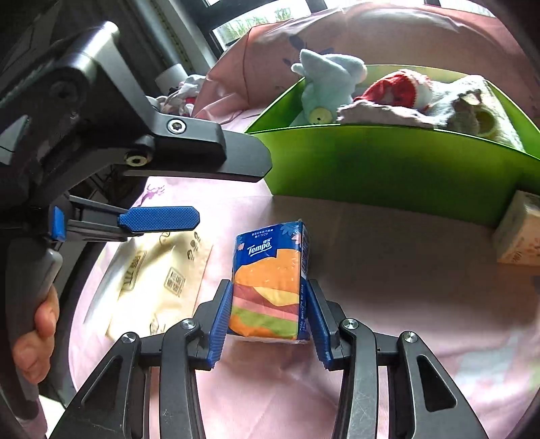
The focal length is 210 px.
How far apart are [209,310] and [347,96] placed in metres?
0.23

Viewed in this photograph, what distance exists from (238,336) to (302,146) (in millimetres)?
128

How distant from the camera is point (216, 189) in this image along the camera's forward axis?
0.823 ft

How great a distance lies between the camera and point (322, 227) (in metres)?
0.16

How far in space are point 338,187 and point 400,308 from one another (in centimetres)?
10.0

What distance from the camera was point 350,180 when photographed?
14.1 centimetres

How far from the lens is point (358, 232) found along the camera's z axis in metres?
0.14

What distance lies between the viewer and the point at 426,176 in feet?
0.34

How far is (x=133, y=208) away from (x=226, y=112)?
40.1 centimetres

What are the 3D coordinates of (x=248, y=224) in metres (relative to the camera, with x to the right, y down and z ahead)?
(-0.019, -0.006, 0.192)

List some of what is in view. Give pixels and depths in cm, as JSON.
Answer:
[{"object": "pink sheet", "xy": [388, 270], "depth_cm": 11.6}, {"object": "Tempo tissue pack", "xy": [270, 280], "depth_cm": 11.0}]

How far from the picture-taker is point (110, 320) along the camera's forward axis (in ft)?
0.34

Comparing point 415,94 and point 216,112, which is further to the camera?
point 216,112

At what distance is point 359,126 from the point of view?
10.2 cm

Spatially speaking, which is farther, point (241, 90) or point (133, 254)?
point (241, 90)

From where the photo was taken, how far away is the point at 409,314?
0.09m

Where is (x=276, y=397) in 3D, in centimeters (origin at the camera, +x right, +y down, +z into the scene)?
(0.5, 9.7, 9.3)

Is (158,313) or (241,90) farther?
(241,90)
